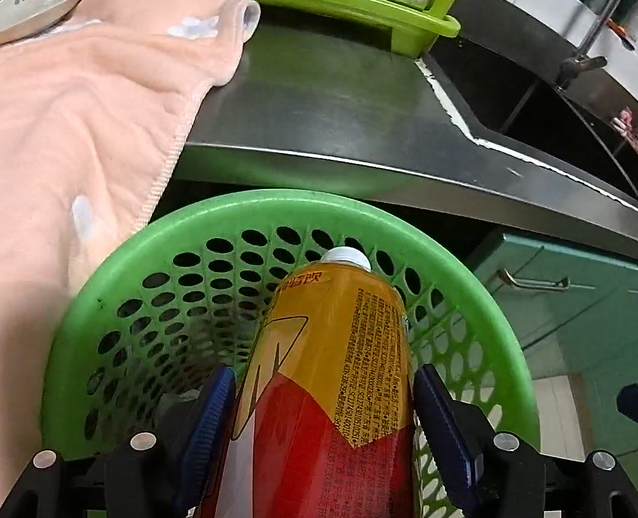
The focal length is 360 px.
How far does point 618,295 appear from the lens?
1.470 feet

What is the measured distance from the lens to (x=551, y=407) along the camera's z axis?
1.020 m

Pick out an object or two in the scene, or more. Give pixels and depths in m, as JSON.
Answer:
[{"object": "yellow-red bottle", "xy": [327, 456], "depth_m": 0.080}]

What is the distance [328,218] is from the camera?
23.2 centimetres

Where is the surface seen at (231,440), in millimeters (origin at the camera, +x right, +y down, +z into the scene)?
(-25, 51, 90)

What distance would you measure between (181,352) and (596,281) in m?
0.517

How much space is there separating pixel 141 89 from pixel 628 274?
0.624 m

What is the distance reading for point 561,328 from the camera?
1.761 feet

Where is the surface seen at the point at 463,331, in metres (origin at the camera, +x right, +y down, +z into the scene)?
(0.099, 0.049, 0.229)

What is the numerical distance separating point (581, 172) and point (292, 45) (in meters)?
0.355

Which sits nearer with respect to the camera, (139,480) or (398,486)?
(139,480)

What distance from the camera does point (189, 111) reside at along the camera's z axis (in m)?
0.186

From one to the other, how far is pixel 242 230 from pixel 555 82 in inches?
31.29

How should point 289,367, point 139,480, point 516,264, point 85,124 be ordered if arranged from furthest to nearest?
1. point 516,264
2. point 85,124
3. point 289,367
4. point 139,480

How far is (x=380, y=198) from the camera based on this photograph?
241 mm

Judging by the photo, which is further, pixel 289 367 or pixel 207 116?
pixel 207 116

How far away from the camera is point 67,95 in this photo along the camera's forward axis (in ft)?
0.551

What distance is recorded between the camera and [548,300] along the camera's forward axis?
0.423m
